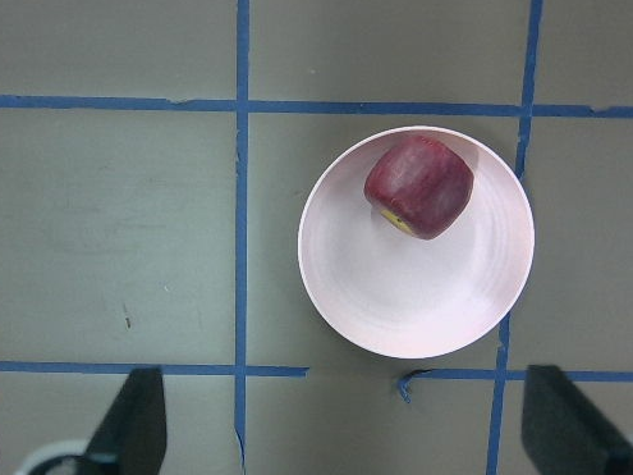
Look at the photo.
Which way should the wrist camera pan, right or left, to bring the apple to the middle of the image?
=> right
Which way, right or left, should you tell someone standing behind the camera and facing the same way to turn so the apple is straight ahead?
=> right
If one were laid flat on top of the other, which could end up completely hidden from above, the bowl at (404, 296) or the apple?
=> the apple
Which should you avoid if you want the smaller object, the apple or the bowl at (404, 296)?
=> the bowl
